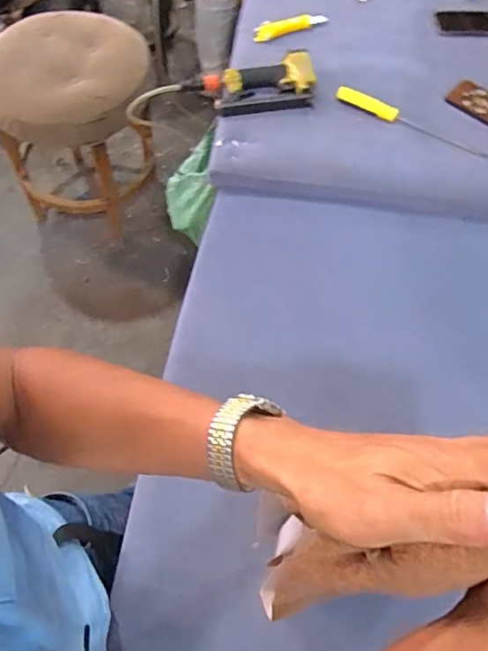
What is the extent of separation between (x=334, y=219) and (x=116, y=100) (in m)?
0.73

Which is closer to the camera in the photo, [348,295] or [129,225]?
[348,295]

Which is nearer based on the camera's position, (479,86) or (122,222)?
(479,86)

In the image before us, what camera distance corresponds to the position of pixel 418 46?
104.8cm

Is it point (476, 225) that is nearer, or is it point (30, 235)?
point (476, 225)

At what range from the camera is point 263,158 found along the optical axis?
0.92 metres

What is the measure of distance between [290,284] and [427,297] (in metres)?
0.22

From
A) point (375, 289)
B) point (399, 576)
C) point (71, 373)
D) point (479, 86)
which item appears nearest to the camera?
point (399, 576)

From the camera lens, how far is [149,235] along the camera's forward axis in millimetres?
1774

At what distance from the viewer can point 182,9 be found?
238.3cm

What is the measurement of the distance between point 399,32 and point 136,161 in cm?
131.4

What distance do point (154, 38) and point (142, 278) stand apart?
4.326ft

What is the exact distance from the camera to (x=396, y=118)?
955 mm

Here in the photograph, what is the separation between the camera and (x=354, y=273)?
880mm

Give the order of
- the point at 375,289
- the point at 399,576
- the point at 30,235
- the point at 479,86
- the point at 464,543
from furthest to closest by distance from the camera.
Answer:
1. the point at 30,235
2. the point at 479,86
3. the point at 375,289
4. the point at 399,576
5. the point at 464,543

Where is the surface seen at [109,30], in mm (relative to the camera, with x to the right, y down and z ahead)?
(-377, -835, 1364)

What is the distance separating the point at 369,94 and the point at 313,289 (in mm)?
408

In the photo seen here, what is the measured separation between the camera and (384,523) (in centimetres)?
26.4

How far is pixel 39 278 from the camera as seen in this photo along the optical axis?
1.71 metres

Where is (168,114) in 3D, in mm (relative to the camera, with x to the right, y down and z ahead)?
(-316, -891, 2077)

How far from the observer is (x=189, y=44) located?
2421 millimetres

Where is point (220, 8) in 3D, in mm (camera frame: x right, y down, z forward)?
(-85, -1178, 1804)

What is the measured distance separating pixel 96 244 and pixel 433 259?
3.970ft
